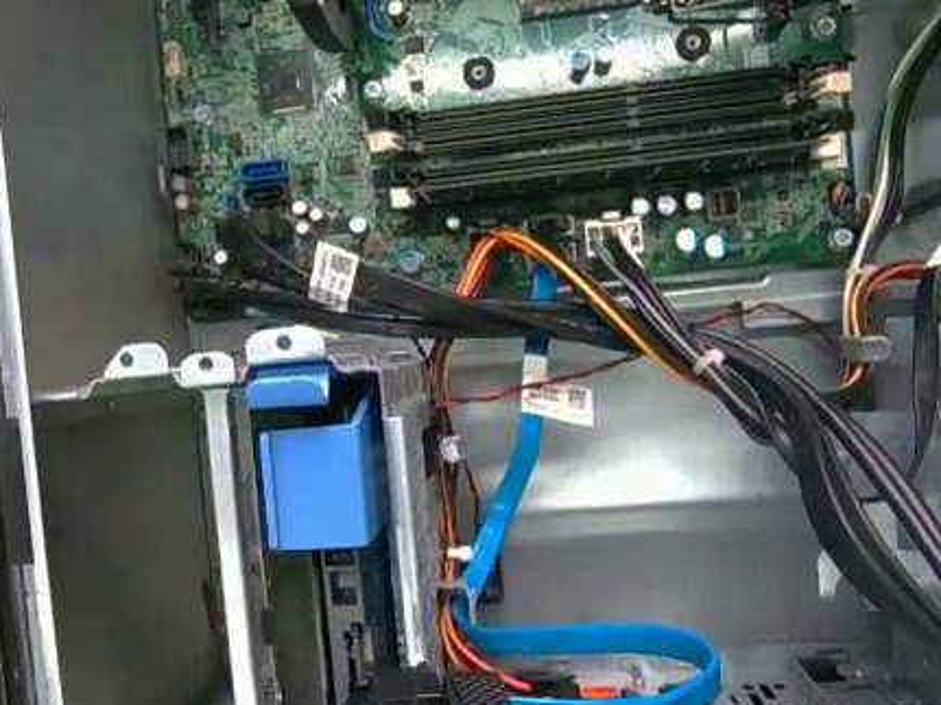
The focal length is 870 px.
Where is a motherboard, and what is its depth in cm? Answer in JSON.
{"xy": [433, 44], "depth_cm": 31.7}
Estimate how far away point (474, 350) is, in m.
0.329
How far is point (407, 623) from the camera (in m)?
0.195
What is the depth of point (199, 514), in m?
0.343
